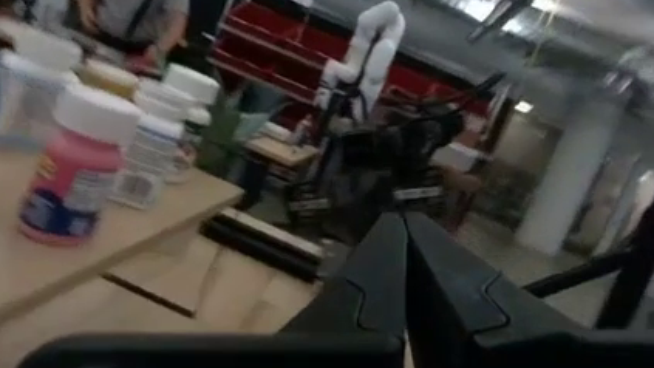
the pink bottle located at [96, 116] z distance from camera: 24.9 centimetres
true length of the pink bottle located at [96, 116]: 8.2 centimetres
